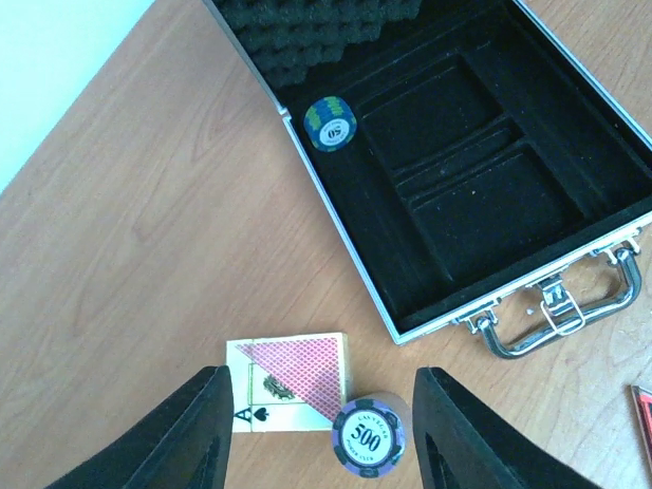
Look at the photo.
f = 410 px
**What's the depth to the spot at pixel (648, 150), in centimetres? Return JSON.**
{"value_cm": 26.2}

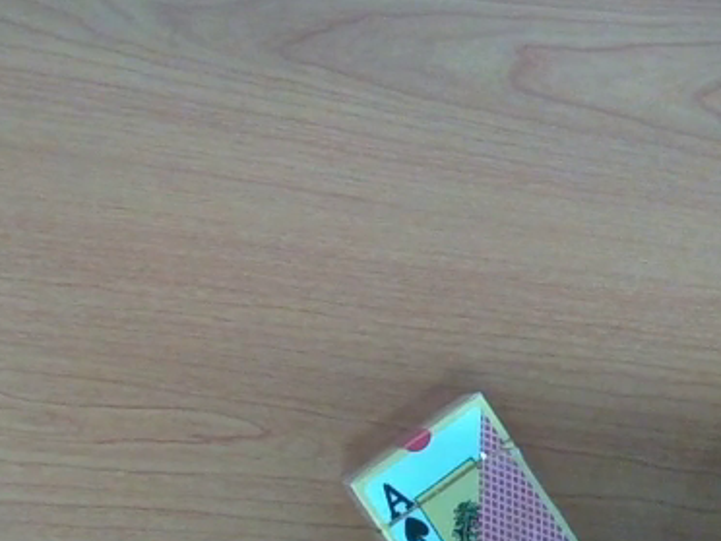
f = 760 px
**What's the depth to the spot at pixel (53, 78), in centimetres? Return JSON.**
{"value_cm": 31.4}

